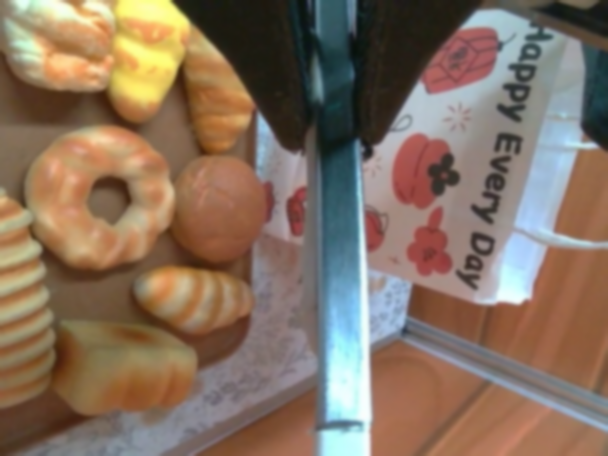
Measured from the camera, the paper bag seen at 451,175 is 34.2 centimeters away.
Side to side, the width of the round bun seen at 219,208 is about 8.1 centimeters.
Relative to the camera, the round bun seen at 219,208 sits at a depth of 38.3 centimeters.
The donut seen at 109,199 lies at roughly 35.0 centimeters from the camera.
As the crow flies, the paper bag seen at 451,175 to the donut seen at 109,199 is 25.9 centimeters.
